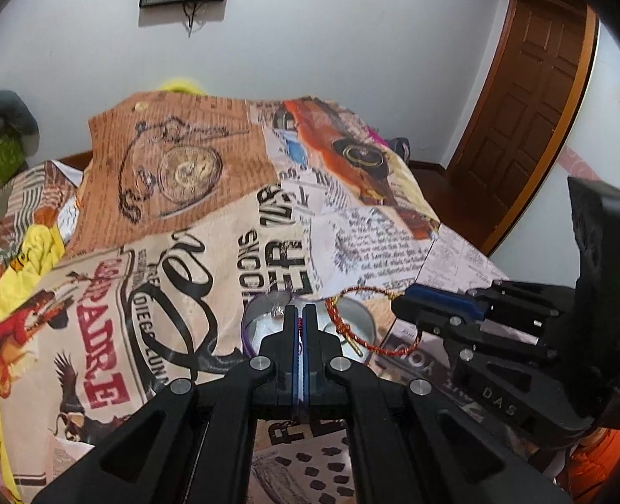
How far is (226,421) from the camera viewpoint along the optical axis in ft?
0.173

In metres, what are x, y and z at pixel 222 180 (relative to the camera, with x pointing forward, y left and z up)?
(0.420, 0.153, 0.126)

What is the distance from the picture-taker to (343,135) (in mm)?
640

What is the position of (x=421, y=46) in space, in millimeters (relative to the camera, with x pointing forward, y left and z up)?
(1125, -730, 1306)

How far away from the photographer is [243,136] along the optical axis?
1.564ft

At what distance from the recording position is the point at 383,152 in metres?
0.644

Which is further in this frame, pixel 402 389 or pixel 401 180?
pixel 401 180

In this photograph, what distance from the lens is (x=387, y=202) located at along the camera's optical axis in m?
0.555

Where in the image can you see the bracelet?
[339,319]

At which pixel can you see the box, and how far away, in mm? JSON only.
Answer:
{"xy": [361, 319], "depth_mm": 197}

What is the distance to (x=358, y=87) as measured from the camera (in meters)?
1.295

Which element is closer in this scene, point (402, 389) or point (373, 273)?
point (402, 389)

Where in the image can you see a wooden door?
(522,105)

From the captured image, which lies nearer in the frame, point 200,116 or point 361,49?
point 200,116

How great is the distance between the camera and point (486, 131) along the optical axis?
1.480 metres

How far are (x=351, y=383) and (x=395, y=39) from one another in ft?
5.629

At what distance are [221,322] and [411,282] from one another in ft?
0.675

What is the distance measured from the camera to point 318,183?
1.312 ft

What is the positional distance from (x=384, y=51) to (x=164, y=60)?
1.214 metres

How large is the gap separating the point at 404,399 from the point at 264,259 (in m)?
0.202
